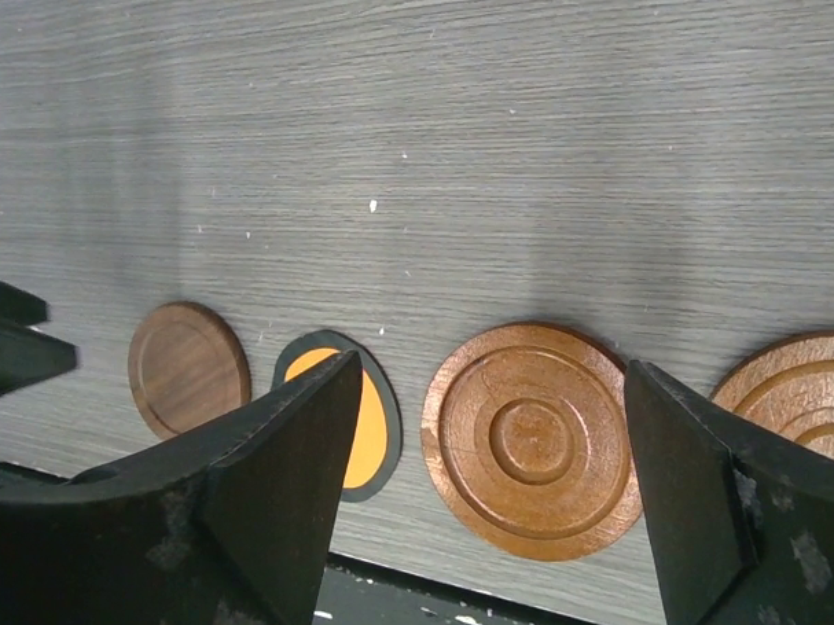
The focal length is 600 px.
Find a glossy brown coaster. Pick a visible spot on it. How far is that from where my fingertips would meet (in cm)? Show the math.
Where the fingertips would meet: pixel (487, 372), depth ≈ 14.9 cm
Glossy brown coaster: pixel (526, 440), depth ≈ 27.2 cm
Ahead = object depth − fingertip depth = 27.2 − 14.9 = 12.3 cm
Right of the fingertips ≈ 1.5 cm
Down from the fingertips ≈ 4.5 cm
Distance = √(ahead² + right² + down²) = √(12.3² + 1.5² + 4.5²) = 13.2 cm
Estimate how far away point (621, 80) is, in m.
0.241
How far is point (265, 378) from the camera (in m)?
0.328
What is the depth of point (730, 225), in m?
0.233
